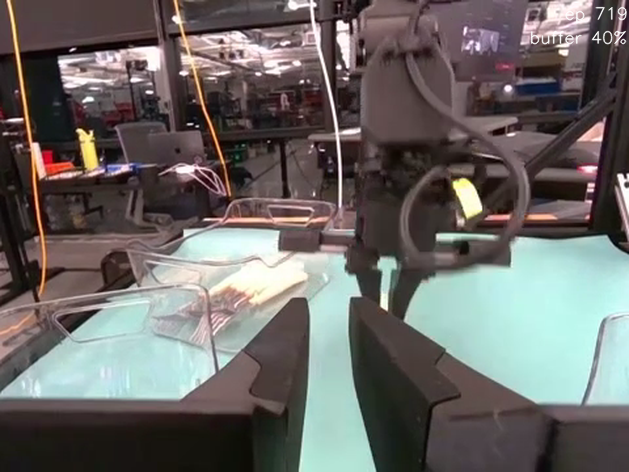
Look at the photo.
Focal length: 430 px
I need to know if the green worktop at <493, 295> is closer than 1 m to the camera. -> Yes
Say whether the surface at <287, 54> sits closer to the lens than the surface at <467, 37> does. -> No
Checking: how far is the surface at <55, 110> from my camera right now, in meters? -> 3.09 m, roughly.
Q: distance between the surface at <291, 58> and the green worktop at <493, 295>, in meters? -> I'd say 3.32 m.
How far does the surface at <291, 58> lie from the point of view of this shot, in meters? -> Roughly 3.46 m from the viewpoint.
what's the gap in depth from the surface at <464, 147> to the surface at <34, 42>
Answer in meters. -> About 2.62 m.
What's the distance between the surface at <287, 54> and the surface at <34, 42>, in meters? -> Straight line: 1.87 m.
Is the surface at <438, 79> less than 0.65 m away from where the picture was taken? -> Yes
